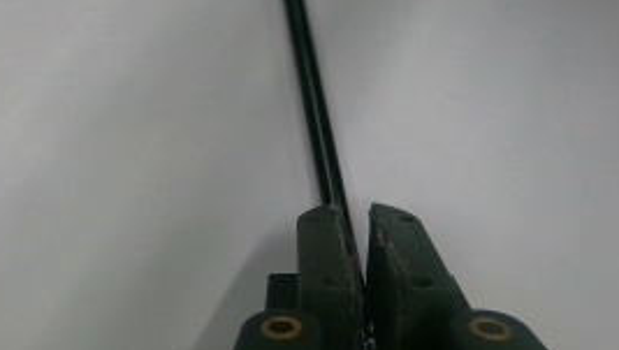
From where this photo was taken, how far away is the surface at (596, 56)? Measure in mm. The surface at (596, 56) sits about 134 millimetres away.
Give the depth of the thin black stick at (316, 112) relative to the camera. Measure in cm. The camera is 12.6 centimetres from the thin black stick at (316, 112).
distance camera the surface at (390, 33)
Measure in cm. Roughly 13.5 centimetres from the viewpoint.
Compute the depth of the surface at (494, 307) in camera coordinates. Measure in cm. Depth: 11.0 centimetres.
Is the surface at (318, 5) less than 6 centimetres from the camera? No
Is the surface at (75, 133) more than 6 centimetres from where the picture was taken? Yes
